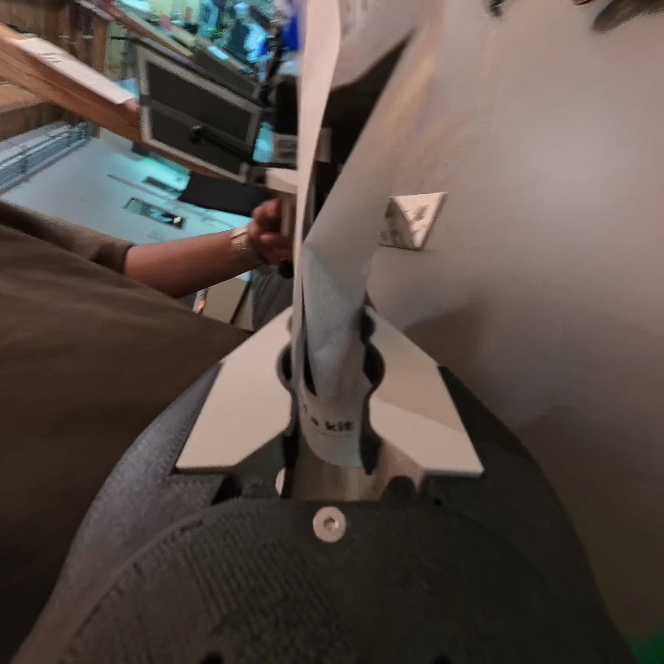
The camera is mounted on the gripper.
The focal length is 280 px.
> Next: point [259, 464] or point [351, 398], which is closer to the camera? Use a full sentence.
Of point [259, 464] and point [351, 398], the one in front from the camera's view is point [259, 464].
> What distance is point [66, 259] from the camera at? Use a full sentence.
From the viewpoint of this photo, point [66, 259] is 0.292 m away.
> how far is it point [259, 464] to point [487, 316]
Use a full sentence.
Point [259, 464] and point [487, 316] are 0.311 m apart.
